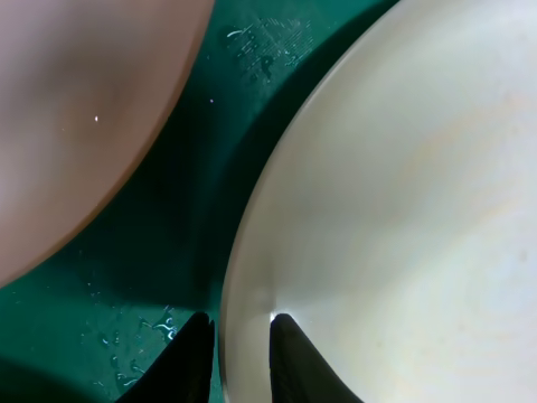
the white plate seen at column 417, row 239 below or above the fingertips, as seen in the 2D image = above
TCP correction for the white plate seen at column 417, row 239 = right: 5.1 cm; up: 1.7 cm
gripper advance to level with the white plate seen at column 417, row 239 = 1.8 cm
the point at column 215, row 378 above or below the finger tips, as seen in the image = below
